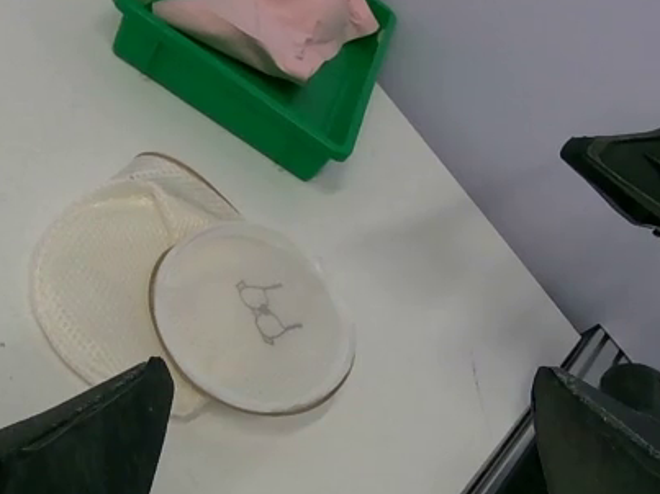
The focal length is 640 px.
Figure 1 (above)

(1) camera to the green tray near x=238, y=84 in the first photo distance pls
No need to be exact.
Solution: About 0.59 metres
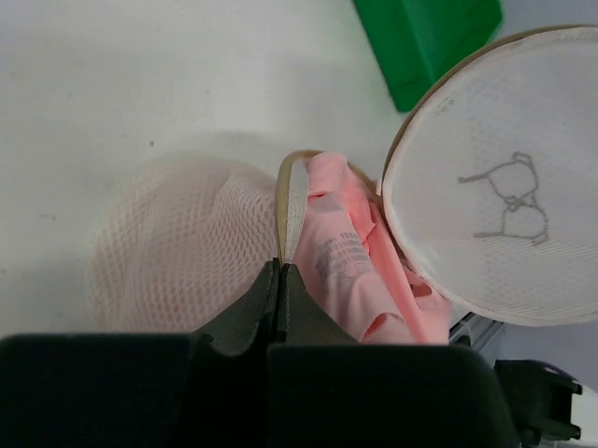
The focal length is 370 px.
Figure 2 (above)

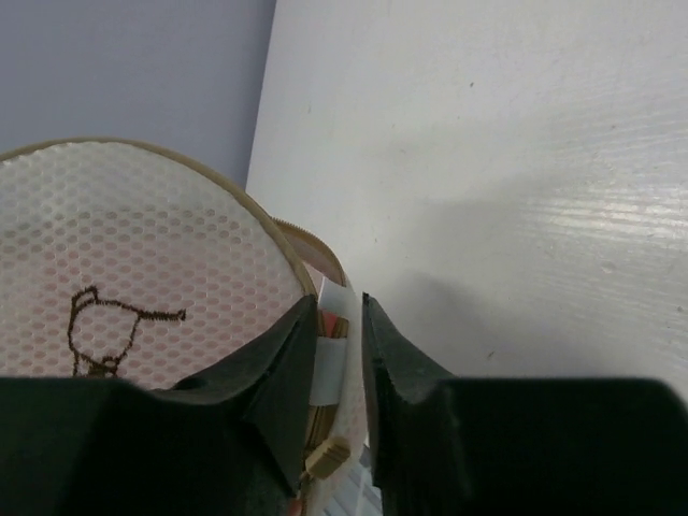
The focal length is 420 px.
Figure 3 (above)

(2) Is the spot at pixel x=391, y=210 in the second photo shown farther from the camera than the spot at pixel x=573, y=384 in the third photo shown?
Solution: Yes
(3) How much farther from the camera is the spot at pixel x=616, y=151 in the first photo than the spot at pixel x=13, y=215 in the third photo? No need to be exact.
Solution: 0.25 metres
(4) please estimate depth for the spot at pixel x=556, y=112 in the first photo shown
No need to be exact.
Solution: About 0.80 metres
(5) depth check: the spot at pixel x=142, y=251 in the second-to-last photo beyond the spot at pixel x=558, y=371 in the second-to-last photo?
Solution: No
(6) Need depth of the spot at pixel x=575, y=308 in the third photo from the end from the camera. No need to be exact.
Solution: About 0.85 metres
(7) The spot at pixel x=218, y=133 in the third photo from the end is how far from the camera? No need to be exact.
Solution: About 0.63 metres
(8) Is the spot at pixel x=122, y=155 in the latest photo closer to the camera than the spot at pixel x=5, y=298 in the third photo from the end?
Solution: Yes
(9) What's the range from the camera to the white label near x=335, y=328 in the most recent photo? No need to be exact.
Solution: About 0.16 metres
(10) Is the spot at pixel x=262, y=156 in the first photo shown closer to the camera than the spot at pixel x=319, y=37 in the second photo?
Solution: No
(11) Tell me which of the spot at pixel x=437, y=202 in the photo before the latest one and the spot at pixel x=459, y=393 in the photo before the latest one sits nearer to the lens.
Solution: The spot at pixel x=459, y=393 in the photo before the latest one
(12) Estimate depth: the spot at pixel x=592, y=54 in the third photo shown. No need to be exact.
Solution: About 0.22 metres
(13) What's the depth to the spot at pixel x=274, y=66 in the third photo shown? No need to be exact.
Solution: About 0.66 metres
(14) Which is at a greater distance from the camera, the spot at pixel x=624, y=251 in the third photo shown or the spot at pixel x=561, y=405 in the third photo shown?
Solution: The spot at pixel x=624, y=251 in the third photo shown
